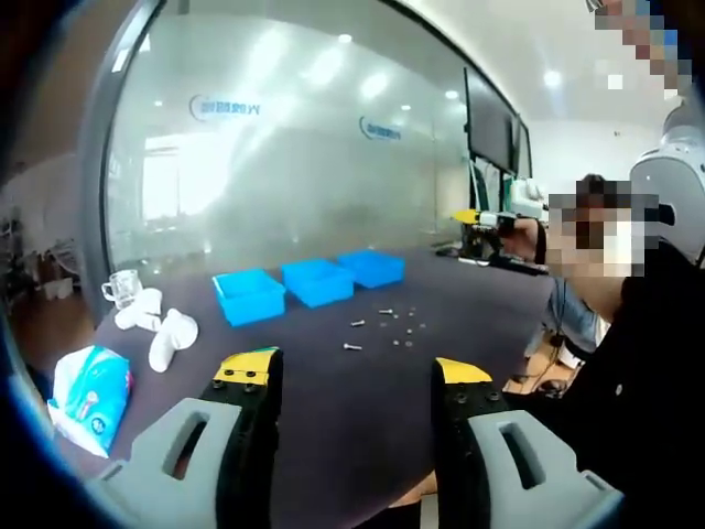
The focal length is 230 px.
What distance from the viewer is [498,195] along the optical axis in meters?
1.32

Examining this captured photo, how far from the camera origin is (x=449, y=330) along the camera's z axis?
0.36 metres

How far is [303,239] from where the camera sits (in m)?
0.80

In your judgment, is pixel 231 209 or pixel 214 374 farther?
pixel 231 209

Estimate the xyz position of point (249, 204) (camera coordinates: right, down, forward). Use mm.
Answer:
(-337, -157, 653)

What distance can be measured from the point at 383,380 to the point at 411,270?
0.48 m

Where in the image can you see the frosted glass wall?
[286, 154]

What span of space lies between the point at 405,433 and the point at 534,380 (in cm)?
142.2

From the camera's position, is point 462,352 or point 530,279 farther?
point 530,279

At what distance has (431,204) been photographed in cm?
120.9

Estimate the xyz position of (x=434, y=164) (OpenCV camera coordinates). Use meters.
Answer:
(0.417, -0.500, 1.176)

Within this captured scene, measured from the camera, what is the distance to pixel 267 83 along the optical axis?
1.890 feet

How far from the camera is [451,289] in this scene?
1.761ft

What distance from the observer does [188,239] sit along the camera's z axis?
21.80 inches

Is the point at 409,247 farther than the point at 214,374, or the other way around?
the point at 409,247

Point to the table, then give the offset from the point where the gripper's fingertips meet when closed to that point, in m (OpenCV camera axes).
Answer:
[362, 419], offset (0.007, 0.111, 0.066)

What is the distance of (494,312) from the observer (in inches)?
15.94

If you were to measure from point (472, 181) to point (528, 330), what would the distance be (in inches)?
27.61

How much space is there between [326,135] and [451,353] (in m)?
0.78
